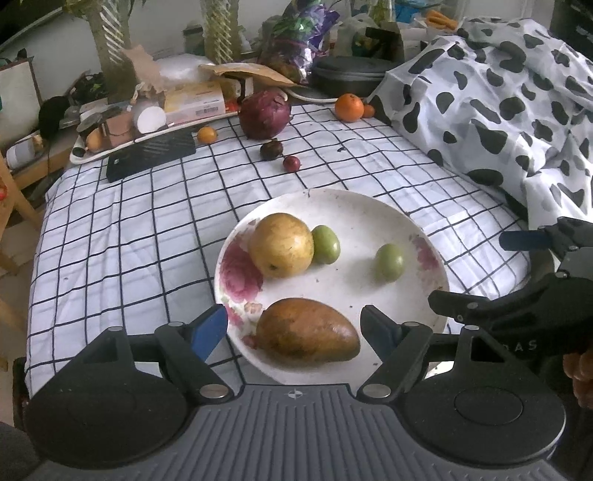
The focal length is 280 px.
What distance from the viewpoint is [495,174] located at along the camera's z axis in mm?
326

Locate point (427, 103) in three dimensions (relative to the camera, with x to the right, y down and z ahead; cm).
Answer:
(23.4, -25.1, 39.6)

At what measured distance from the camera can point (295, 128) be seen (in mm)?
423

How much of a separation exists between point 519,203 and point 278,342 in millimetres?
410

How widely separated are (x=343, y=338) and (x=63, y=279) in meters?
0.308

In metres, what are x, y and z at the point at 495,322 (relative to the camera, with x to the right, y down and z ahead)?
(0.110, 0.041, 0.117)

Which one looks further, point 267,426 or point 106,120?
point 106,120

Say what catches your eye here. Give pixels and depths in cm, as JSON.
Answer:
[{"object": "yellow round fruit", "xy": [281, 244], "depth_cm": 20.9}, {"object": "brown mango", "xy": [308, 330], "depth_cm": 18.0}, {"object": "flowered white plate", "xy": [356, 207], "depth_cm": 28.4}]

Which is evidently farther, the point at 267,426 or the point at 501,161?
the point at 501,161

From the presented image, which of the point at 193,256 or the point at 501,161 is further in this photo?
the point at 501,161

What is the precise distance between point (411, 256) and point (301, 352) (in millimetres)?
151

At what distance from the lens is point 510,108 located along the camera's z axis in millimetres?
386

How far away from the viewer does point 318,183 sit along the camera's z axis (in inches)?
13.46

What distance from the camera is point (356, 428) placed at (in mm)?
45

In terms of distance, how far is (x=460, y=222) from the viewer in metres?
0.309

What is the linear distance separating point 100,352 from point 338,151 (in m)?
0.384

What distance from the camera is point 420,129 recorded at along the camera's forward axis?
1.303ft

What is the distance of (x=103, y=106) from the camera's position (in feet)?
1.438
